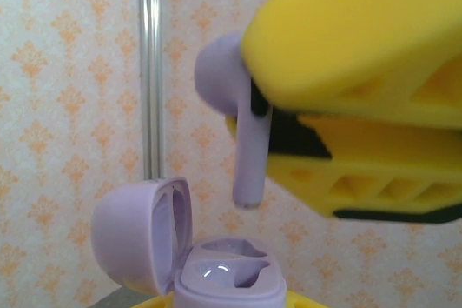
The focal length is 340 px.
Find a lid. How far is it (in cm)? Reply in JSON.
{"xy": [142, 220], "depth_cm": 6.1}
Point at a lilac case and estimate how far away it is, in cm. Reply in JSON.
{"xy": [237, 275], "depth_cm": 6.9}
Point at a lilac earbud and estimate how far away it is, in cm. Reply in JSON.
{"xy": [221, 75], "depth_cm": 6.1}
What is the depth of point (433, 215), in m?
0.090
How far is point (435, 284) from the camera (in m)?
0.595
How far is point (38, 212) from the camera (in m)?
0.570
